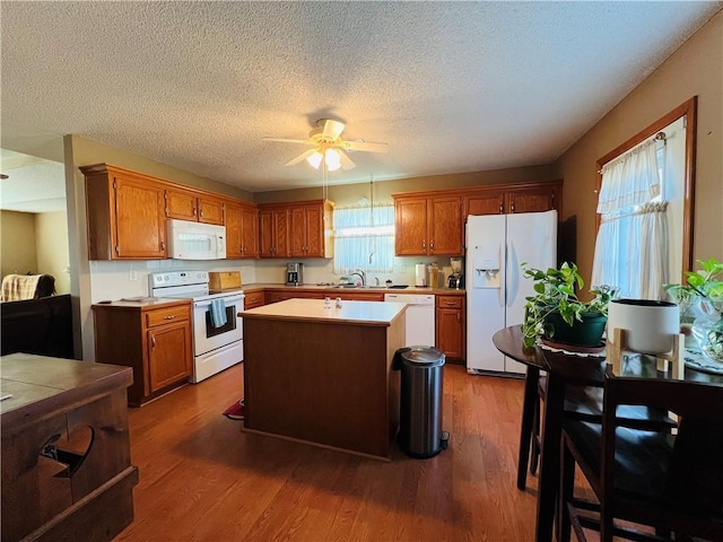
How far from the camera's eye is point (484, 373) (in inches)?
140

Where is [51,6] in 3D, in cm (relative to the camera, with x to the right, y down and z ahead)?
(-136, -116, 138)

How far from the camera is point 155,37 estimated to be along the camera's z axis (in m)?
1.58

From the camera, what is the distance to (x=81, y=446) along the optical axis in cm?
200

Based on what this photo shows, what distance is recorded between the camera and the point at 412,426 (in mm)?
2092

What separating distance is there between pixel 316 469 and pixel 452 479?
0.83 metres

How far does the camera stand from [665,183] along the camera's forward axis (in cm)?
185

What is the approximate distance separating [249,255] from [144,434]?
110 inches

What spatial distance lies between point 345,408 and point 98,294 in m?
2.70

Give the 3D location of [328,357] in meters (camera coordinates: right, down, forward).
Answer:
(-0.23, 0.59, 2.14)

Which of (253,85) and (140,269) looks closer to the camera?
(253,85)

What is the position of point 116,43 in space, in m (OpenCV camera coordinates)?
(-1.26, -1.17, 1.62)

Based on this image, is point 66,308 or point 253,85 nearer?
point 253,85

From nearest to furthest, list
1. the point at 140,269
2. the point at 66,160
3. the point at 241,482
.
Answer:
the point at 241,482, the point at 66,160, the point at 140,269

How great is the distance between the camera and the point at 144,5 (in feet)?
4.51

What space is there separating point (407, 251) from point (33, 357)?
363cm

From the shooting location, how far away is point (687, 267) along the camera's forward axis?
1.67 metres

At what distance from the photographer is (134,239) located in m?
3.12

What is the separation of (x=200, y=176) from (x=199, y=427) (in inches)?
127

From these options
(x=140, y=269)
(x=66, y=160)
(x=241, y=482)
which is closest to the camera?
(x=241, y=482)

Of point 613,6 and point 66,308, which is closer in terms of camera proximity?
point 613,6

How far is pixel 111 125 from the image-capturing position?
8.68ft

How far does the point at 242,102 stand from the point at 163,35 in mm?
680
